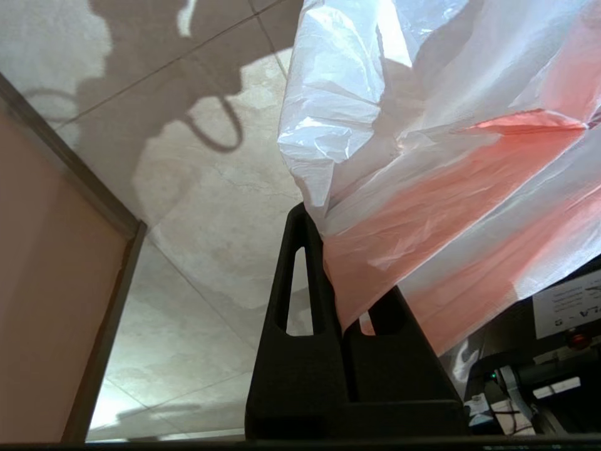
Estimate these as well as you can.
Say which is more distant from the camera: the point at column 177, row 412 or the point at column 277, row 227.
the point at column 177, row 412
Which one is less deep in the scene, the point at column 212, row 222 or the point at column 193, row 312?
the point at column 212, row 222
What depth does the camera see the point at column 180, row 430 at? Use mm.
1027 mm
